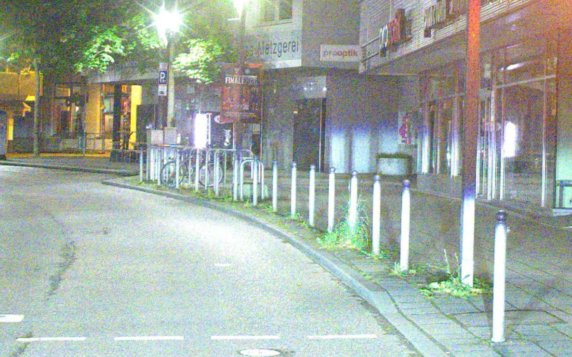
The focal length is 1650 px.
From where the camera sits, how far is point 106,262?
745 inches

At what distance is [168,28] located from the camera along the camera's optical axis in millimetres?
55440

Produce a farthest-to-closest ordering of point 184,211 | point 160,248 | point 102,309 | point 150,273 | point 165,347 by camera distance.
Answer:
point 184,211 → point 160,248 → point 150,273 → point 102,309 → point 165,347

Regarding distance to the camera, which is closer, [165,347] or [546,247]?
[165,347]

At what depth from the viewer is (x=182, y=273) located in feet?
57.4

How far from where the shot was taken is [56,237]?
23.3m

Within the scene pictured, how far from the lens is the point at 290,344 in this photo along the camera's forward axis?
38.6 feet

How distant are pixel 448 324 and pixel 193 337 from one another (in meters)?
1.99

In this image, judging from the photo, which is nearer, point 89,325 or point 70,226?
point 89,325

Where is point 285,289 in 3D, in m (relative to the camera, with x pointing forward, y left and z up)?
(15.70, 0.01, -1.05)

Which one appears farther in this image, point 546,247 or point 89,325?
point 546,247

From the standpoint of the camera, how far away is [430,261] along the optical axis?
17.9 metres

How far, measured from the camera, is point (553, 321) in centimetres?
1267

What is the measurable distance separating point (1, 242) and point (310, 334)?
10.6 metres

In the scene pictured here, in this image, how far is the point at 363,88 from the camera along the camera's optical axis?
51.5m

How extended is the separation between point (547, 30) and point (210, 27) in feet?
88.6

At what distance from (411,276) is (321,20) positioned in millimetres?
35051

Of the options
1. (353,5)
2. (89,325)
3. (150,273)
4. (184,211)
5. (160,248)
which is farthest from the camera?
(353,5)

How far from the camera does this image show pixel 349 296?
15.2 meters

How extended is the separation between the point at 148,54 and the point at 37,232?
29733 millimetres

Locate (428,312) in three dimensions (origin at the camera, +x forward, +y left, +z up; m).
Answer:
(13.45, -1.16, -1.08)

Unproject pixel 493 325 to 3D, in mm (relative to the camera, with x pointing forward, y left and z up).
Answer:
(12491, -1561, -1099)

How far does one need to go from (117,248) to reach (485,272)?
6366 millimetres
